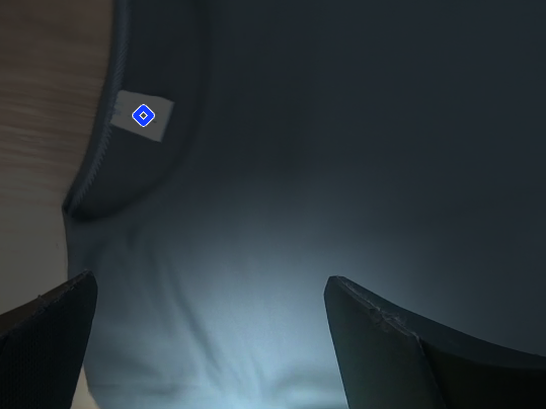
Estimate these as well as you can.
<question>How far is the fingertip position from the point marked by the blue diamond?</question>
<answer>0.138 m</answer>
